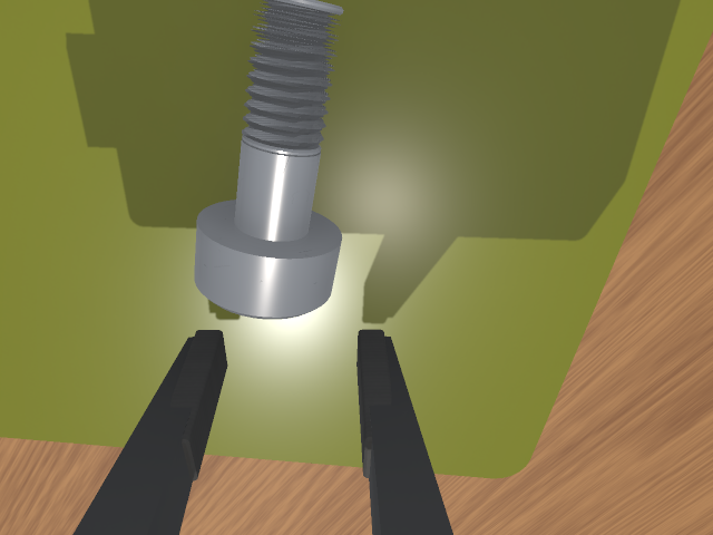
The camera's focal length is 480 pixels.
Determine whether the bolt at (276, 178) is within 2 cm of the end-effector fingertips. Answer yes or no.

no

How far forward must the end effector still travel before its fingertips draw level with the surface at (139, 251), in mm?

14 mm

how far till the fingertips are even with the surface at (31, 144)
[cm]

1.7 cm

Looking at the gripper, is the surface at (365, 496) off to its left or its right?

right

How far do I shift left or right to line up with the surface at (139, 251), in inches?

left 1.5 in

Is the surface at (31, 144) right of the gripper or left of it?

left

